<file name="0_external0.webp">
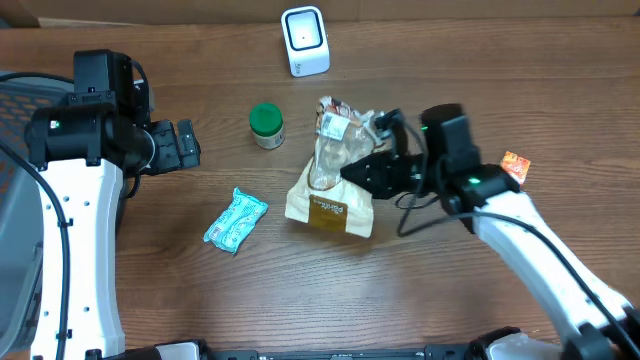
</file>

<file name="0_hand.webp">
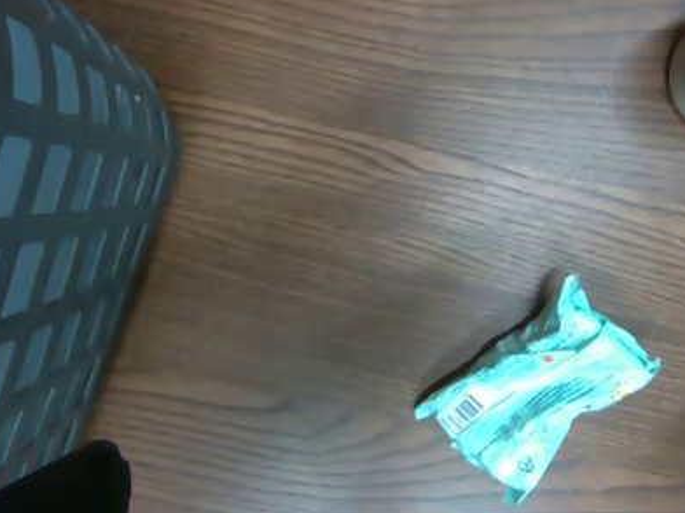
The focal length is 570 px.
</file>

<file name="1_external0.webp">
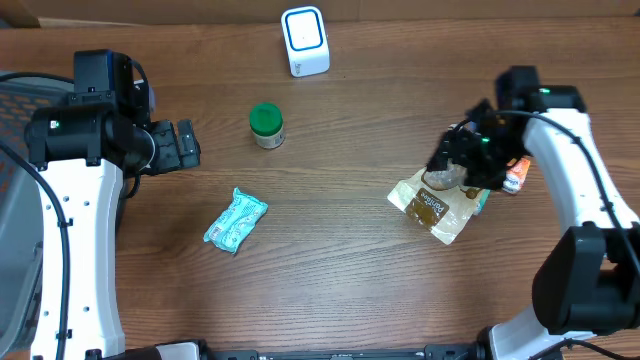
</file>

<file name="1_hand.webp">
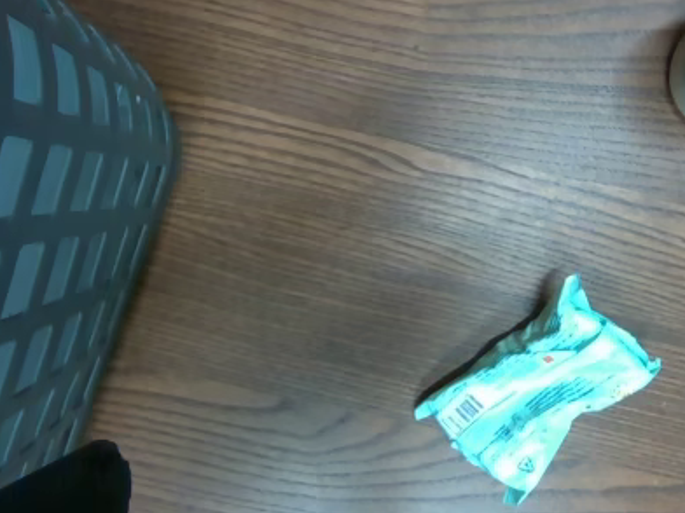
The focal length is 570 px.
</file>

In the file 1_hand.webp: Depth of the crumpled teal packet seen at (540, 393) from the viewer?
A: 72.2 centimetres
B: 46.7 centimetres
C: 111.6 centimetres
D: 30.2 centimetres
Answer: D
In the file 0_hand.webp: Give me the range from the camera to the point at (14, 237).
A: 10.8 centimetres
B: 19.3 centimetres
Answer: B
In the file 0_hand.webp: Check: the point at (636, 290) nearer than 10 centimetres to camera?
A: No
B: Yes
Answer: A
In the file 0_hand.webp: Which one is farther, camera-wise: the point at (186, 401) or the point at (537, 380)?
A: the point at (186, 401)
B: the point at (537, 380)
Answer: A
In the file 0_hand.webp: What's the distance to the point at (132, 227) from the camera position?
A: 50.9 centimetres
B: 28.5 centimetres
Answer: B
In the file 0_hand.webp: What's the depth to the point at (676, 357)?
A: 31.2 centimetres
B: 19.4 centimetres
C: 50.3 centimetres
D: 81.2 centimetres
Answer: A
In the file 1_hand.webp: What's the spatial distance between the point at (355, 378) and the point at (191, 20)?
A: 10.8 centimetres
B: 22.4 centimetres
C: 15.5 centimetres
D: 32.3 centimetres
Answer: B
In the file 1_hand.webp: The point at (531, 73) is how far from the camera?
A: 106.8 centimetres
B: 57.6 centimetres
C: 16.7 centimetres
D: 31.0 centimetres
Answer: D
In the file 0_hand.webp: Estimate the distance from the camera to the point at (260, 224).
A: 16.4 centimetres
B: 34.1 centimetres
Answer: B
